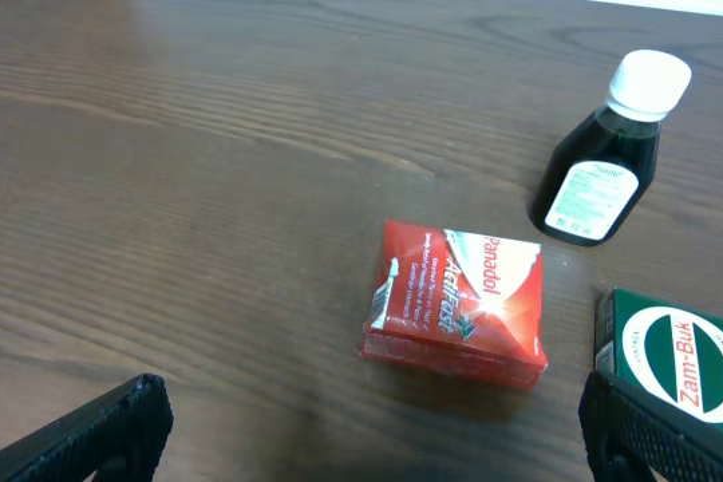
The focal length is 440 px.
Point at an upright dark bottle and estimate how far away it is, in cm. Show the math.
Position in the image: (605, 159)
Edges: (565, 241), (660, 52)
Apparent size = sqrt((660 - 565)^2 + (241 - 52)^2) = 212 px
Physical size ≈ 11.2 cm
Distance from the camera = focal length * physical size / apparent size = 440 * 11.2 / 212 = 23.2 cm
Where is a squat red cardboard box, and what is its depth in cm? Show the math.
Position in the image: (458, 308)
Edges: (376, 285), (542, 319)
Apparent size = sqrt((542 - 376)^2 + (319 - 285)^2) = 169 px
Physical size ≈ 8.0 cm
Distance from the camera = focal length * physical size / apparent size = 440 * 8.0 / 169 = 20.8 cm
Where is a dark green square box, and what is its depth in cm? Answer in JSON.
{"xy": [683, 364], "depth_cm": 19.5}
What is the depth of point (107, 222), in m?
0.28
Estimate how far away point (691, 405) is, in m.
0.18
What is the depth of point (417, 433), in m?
0.20
